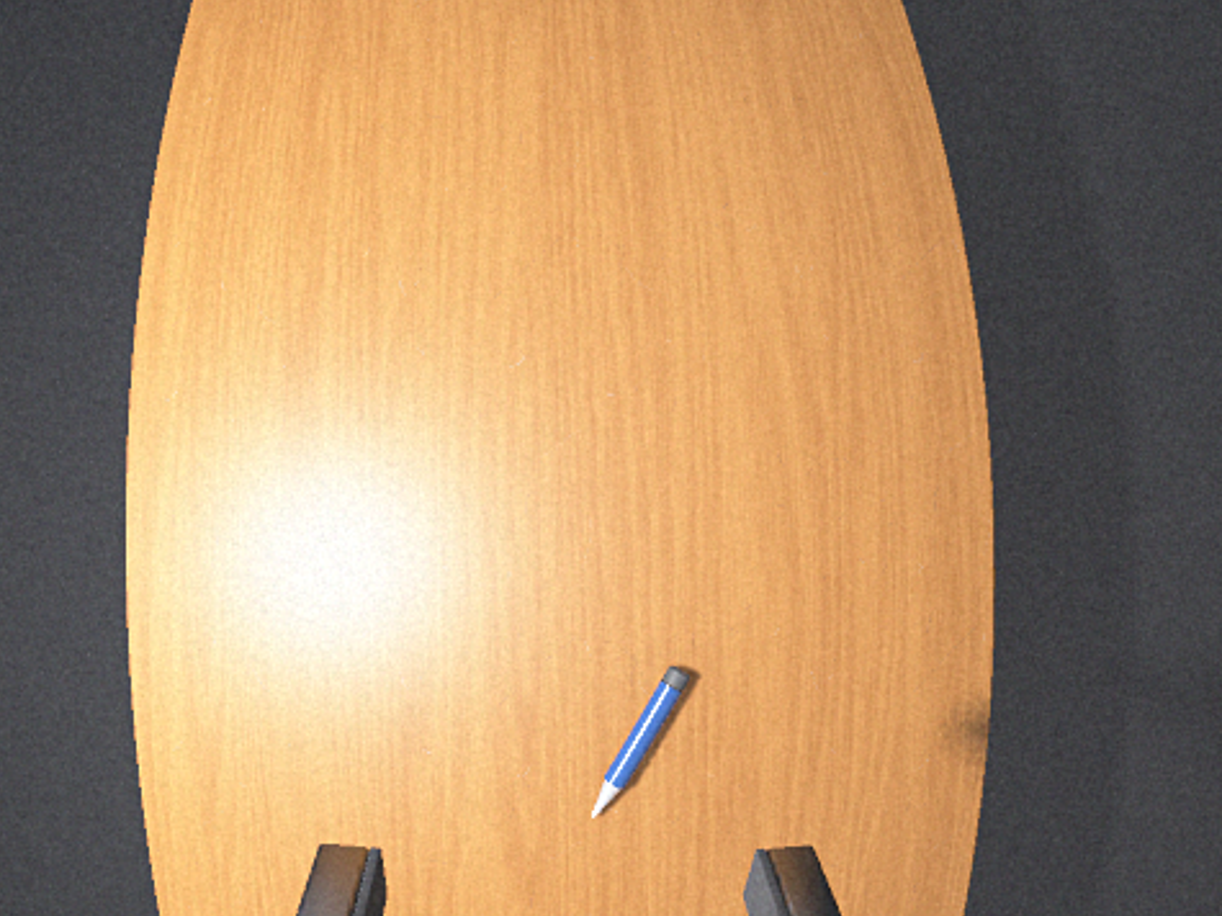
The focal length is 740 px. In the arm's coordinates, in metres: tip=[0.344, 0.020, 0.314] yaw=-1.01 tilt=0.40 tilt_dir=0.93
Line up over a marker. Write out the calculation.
Marker: at (641, 734)
Spot straight below the gripper: (616, 673)
Error right in the image: about 0.016 m
Error up in the image: about -0.031 m
Image right, in the arm's axes = (cos(yaw), sin(yaw)) = (cos(-1.01), sin(-1.01)) = (0.532, -0.847)
Image up, in the arm's axes = (-sin(yaw), cos(yaw)) = (0.847, 0.532)
Move = error right * image right + error up * image up = 0.016 * (0.532, -0.847) + (-0.031) * (0.847, 0.532) = (-0.018, -0.030) m
New position = tip + move = (0.344, 0.020) + (-0.018, -0.030) = (0.326, -0.010) m
Distance to move = sqrt((-0.018)^2 + (-0.030)^2) = 0.035 m
Lined up already (within 0.02 m)? 0.035 >= 0.02, so no
